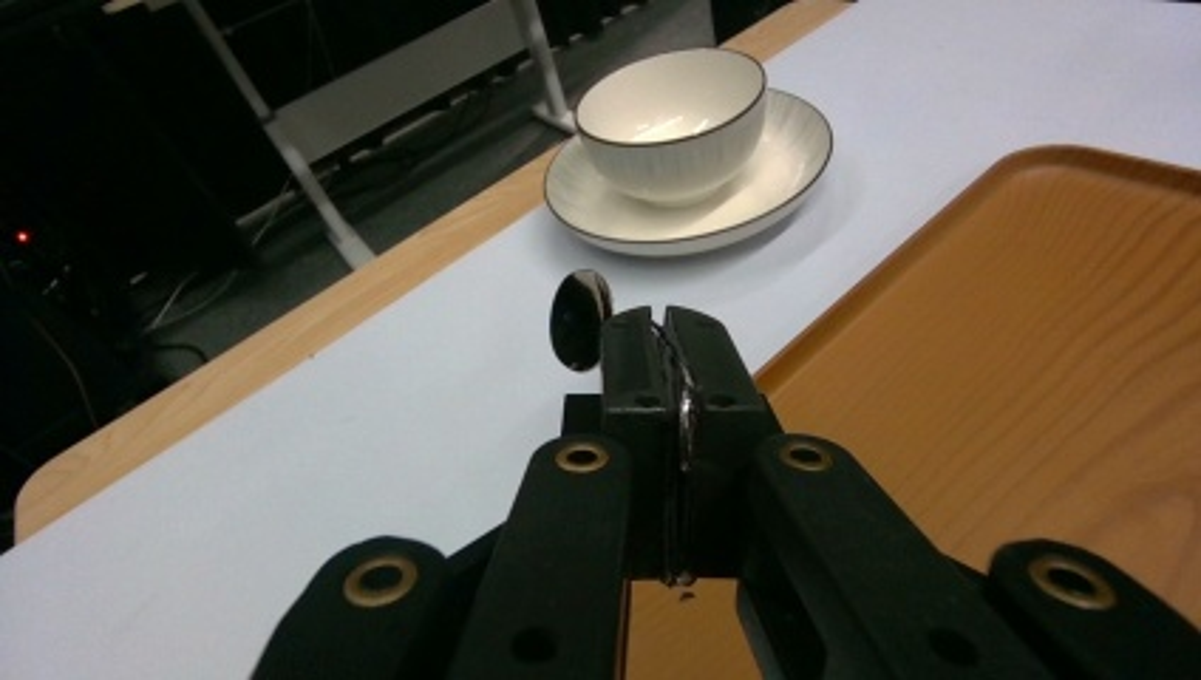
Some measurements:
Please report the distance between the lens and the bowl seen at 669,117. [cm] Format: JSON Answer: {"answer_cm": 41.0}
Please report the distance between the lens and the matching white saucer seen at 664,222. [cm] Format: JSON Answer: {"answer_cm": 38.6}
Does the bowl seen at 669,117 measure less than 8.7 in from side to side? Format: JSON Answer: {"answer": true}
